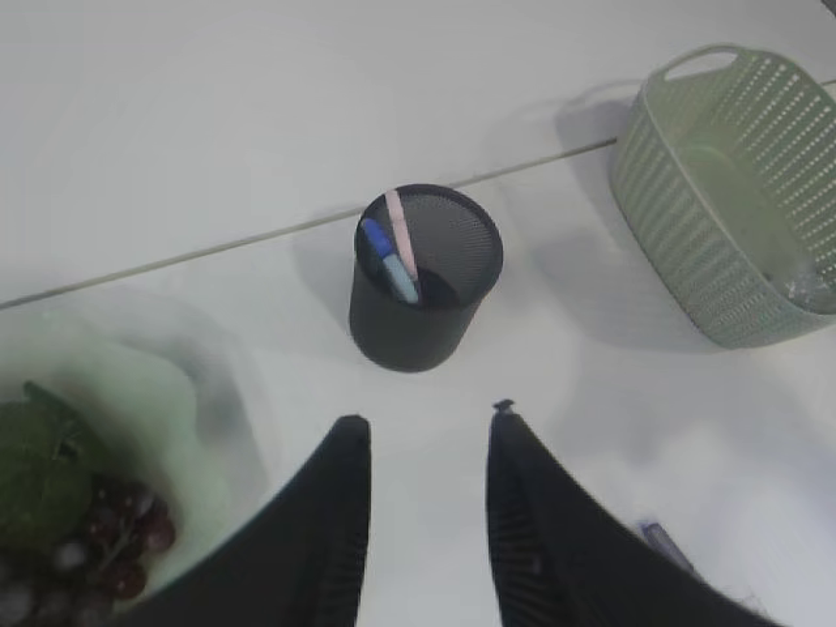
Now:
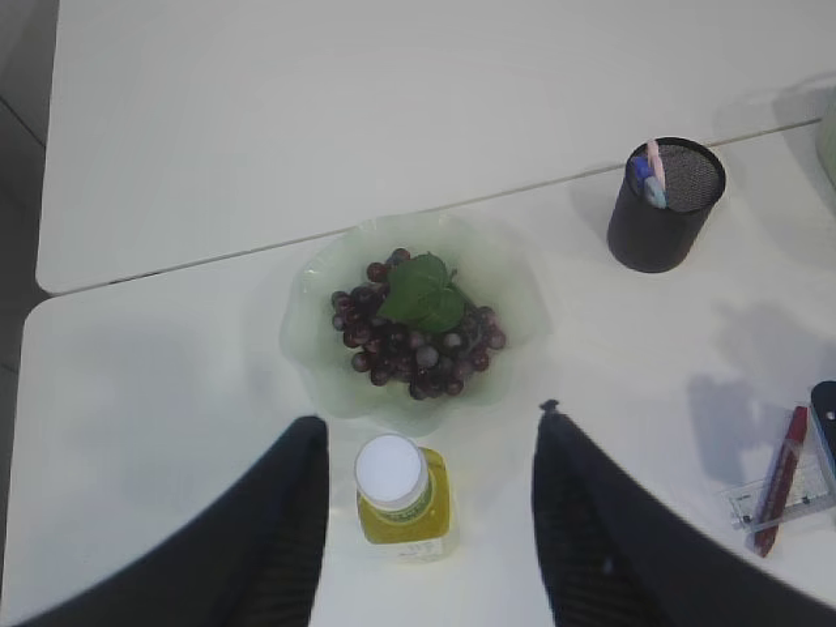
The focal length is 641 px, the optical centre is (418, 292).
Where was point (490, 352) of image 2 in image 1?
[147, 558]
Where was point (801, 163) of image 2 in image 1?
[591, 201]
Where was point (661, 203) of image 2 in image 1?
[410, 295]
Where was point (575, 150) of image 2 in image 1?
[302, 184]
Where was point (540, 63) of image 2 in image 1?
[251, 51]
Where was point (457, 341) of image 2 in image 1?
[79, 556]
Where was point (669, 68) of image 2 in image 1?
[427, 67]
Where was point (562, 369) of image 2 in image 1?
hidden
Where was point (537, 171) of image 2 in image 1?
[246, 217]
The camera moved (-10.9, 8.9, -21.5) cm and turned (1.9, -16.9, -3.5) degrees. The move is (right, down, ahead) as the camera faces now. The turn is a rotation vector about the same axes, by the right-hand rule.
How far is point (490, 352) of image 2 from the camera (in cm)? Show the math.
Same point in image 1: (147, 558)
Lens distortion: small
Without the rotation = (147, 558) rotated by (-1.9, 16.9, 3.5) degrees = (333, 551)
Parallax in y = 551 - 352 = 199 px
Pixels from centre = 551 - 292 = 259 px
Depth = (focal length * move down - pixels from centre * move ahead) / parallax = (641 * 8.9 - 259 * (-21.5)) / 199 = (5704.9 - (-5568.5)) / 199 = 11273.4 / 199 = 56.7 cm
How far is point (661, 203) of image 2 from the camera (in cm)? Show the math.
Same point in image 1: (410, 295)
Lens distortion: small
Without the rotation = (410, 295) rotated by (-1.9, 16.9, 3.5) degrees = (603, 322)
Parallax in y = 322 - 203 = 119 px
Pixels from centre = 322 - 292 = 30 px
Depth = (focal length * move down - pixels from centre * move ahead) / parallax = (641 * 8.9 - 30 * (-21.5)) / 119 = (5704.9 - (-645)) / 119 = 6349.9 / 119 = 53.4 cm
